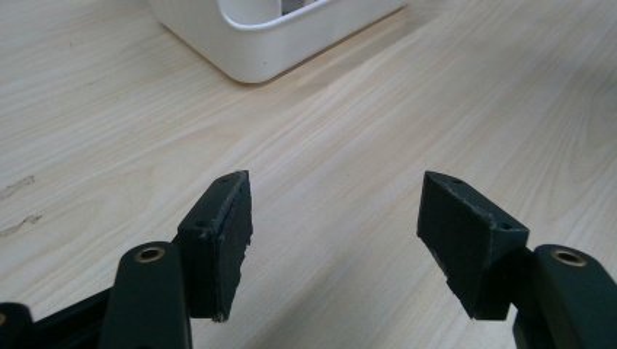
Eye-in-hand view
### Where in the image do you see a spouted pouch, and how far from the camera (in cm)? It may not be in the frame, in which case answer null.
null

### distance camera the point at [560, 159]
Give it in cm.
21.2 cm.

